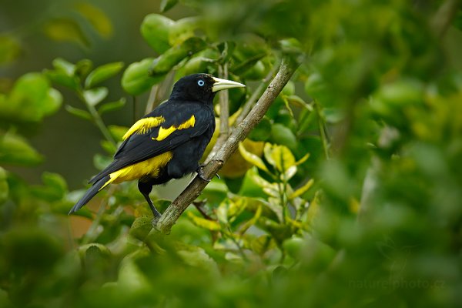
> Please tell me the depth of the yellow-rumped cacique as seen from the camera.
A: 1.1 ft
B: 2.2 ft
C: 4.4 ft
C
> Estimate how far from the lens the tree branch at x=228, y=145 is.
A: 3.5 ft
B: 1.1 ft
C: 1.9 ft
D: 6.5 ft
A
